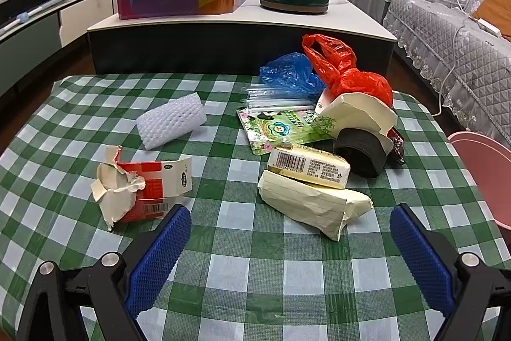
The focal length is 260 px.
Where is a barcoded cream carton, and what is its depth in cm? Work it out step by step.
Location: (311, 167)
Edge pixels: (270, 154), (348, 176)
Span in pixels = √((348 − 270)² + (176 − 154)²) = 81 px
Real span ≈ 7.4 cm
Distance = focal length × real span ÷ span in pixels = 260 × 7.4 ÷ 81 = 23.8 cm
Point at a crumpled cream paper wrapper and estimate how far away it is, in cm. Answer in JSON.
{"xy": [313, 205], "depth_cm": 20.9}
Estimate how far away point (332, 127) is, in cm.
28.7
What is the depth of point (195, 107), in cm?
29.7
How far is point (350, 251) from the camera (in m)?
0.21
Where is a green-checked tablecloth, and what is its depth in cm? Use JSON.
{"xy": [250, 280], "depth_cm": 17.9}
